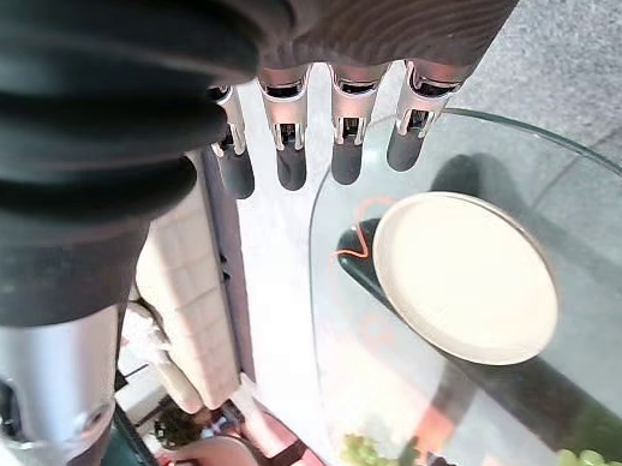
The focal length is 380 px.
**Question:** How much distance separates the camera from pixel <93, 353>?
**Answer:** 2.3 inches.

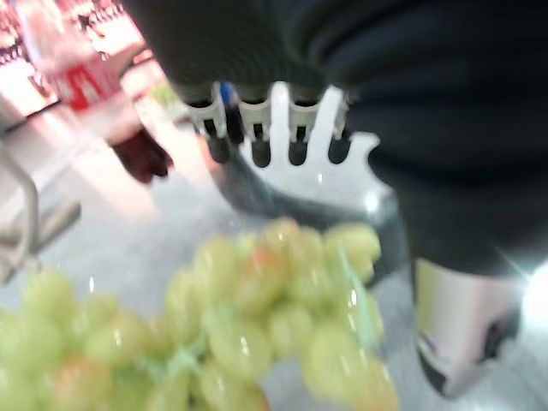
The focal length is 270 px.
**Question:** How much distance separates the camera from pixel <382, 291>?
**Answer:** 7.1 inches.

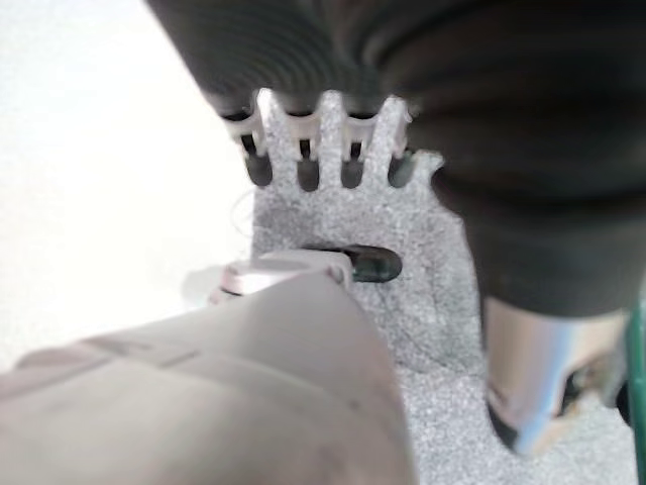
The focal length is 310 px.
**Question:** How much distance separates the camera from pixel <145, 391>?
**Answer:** 3.9 inches.

